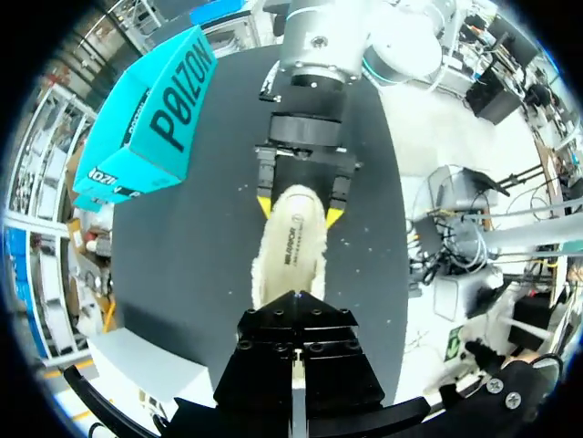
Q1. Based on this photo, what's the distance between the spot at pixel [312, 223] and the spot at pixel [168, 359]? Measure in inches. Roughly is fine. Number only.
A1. 15

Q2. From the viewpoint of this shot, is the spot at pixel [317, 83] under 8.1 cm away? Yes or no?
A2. no

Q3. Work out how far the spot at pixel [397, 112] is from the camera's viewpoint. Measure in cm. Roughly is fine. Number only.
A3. 111

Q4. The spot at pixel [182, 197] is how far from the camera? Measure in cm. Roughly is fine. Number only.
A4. 31

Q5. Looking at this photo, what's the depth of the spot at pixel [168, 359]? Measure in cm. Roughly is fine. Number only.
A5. 25

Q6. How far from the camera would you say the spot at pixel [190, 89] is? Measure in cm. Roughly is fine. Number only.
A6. 29

